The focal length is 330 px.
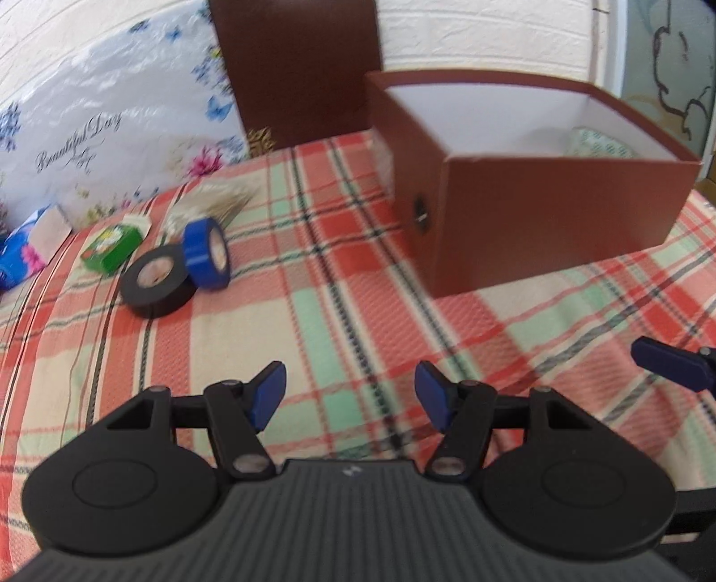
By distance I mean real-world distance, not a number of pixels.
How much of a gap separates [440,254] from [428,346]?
0.055 m

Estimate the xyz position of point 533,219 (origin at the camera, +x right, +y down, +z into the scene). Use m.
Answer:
(0.110, -0.042, 0.174)

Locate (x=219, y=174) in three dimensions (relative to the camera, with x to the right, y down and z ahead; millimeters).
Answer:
(-168, -148, 391)

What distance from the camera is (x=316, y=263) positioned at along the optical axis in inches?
10.14

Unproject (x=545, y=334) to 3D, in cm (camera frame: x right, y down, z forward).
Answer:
(12.5, 2.9, 18.6)

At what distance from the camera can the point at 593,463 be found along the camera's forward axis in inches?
1.97

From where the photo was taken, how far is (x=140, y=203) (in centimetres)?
38.7

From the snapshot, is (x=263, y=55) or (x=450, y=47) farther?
(x=450, y=47)

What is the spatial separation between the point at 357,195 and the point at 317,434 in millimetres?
224

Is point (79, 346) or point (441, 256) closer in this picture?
point (441, 256)

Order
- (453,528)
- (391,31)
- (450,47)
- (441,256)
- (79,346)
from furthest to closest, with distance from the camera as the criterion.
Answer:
(450,47)
(391,31)
(79,346)
(441,256)
(453,528)

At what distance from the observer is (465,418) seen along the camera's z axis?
77mm

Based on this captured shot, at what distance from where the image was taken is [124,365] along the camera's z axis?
20.6 centimetres

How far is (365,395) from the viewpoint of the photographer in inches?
7.02

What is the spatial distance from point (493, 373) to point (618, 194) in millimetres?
151

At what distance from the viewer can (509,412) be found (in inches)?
3.32

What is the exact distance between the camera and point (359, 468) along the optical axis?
6.1cm

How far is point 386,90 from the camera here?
0.210m

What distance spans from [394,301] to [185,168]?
0.363 m

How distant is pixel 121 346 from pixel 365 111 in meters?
0.412

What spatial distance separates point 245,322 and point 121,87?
14.49 inches

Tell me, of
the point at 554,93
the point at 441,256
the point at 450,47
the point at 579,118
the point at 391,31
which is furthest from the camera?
the point at 450,47
